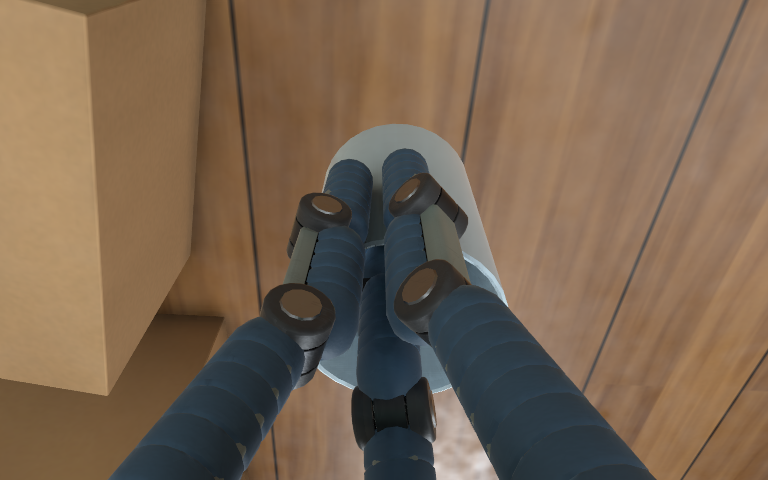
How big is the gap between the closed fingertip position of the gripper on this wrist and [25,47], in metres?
0.246

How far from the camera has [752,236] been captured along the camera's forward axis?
60.3cm

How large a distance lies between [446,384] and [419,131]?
0.363 feet

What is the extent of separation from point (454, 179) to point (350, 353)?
80 mm

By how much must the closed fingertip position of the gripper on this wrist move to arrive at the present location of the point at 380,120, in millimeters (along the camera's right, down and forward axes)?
(-3, -114, 358)

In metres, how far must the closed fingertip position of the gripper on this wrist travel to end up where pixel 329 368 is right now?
0.064

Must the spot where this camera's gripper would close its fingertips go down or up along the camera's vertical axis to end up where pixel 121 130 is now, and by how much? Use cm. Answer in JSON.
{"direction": "up", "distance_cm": 6.3}

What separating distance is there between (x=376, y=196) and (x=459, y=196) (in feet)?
0.112

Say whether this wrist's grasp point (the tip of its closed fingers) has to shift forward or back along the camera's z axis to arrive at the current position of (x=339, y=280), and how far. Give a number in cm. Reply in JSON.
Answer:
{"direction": "back", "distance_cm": 5.5}

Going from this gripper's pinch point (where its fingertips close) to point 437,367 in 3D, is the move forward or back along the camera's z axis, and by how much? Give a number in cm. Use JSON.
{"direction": "forward", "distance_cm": 2.5}

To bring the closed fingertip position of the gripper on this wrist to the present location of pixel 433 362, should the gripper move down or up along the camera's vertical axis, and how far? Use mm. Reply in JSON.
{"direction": "down", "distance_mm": 61}

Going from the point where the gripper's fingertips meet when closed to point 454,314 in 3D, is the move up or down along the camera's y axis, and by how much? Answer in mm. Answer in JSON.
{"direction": "down", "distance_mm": 26}

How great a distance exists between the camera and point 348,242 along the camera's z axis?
0.413ft

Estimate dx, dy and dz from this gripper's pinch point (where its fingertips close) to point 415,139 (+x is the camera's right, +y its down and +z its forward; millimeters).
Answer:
(15, -31, 48)

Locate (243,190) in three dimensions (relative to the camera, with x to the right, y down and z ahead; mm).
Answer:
(-162, -57, 570)

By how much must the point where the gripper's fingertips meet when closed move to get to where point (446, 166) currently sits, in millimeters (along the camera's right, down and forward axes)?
(27, -17, 37)

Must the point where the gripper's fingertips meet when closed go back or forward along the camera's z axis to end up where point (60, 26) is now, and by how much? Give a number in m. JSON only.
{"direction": "forward", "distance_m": 0.103}

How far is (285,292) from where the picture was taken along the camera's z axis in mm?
101

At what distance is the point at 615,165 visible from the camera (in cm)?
55.2

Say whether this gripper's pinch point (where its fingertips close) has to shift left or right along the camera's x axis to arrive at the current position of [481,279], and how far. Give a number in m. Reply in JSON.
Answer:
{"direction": "right", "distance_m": 0.040}
